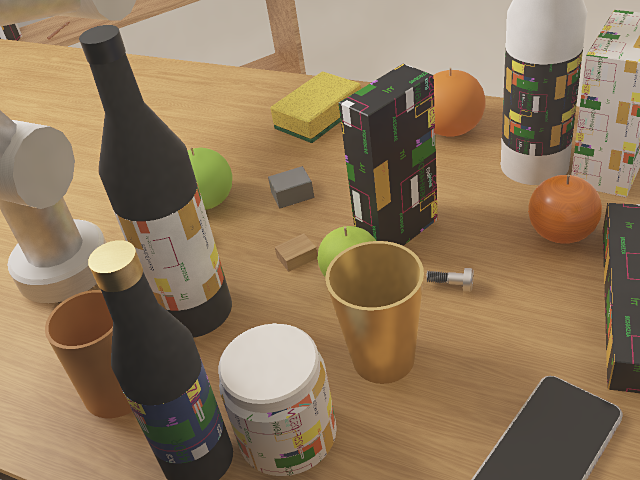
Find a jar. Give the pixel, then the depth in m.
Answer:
(277,399), 0.533 m

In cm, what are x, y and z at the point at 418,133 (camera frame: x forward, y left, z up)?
(71.2, -9.4, 10.2)

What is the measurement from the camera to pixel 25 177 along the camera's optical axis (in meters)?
0.684

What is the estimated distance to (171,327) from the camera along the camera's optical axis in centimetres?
51.0

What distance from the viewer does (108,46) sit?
0.545 metres

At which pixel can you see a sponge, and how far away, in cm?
(313, 106), 94.6 cm

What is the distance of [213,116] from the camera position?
3.363 ft

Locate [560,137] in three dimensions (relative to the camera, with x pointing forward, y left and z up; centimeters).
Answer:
(78.9, -25.6, 10.9)

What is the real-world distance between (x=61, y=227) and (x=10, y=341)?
125 millimetres

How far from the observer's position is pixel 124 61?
0.562m

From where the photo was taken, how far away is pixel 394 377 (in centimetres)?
64.7

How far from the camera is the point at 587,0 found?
284.5 cm

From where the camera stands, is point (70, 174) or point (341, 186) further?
point (341, 186)

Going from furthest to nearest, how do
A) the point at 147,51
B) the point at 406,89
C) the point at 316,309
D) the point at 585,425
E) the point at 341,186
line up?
the point at 147,51
the point at 341,186
the point at 316,309
the point at 406,89
the point at 585,425

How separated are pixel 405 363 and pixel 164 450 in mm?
213

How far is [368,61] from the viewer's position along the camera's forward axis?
106.60 inches

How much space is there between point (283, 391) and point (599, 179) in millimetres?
451

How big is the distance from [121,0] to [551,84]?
1.481 ft

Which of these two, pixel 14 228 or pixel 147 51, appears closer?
pixel 14 228
